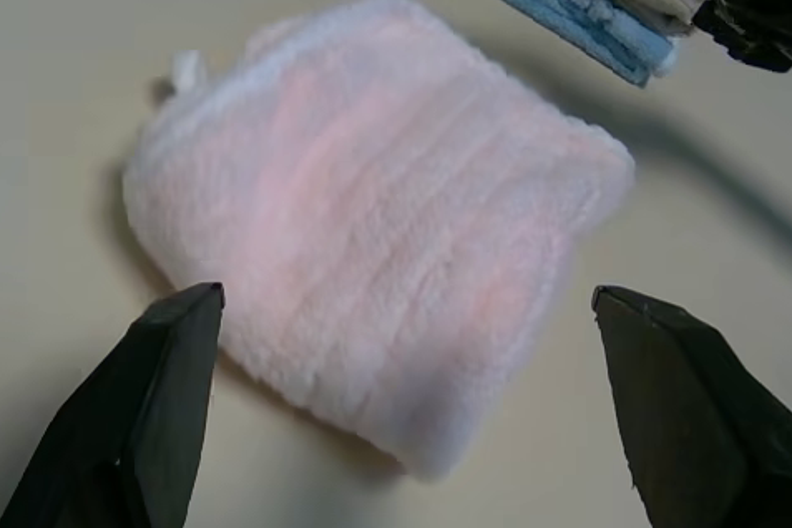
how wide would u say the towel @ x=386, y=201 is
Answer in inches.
5in.

